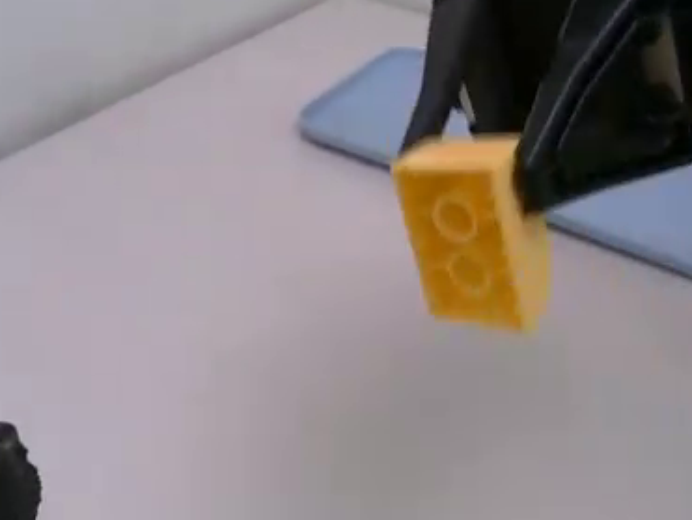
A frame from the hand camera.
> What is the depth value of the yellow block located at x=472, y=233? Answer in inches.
Close to 7.0 inches.
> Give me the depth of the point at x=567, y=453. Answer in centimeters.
I'd estimate 38.6 centimeters.
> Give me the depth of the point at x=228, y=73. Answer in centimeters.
70.9 centimeters or so.
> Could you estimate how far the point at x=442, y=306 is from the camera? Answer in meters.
Roughly 0.192 meters.
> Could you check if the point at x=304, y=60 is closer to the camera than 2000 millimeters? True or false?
true
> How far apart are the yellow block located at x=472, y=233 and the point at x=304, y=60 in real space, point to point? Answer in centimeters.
The distance is about 62.8 centimeters.
